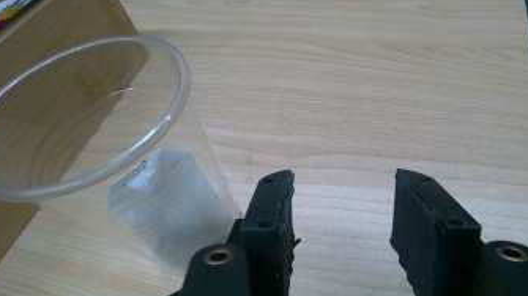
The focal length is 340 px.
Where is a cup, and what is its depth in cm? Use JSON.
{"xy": [98, 153], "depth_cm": 14.7}
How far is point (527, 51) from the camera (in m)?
0.237
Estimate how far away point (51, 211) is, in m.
0.204
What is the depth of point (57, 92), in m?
0.130
